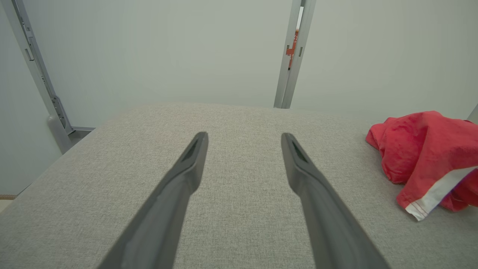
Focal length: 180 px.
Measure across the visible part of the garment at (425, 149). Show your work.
Real size: about 12.5 cm
Edge pixels: (417, 113), (439, 203)
Size in pixels = sqrt((439 - 417)^2 + (203 - 113)^2) = 93 px
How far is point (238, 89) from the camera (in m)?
0.781
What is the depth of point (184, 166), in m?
0.080
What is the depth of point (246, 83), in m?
0.768
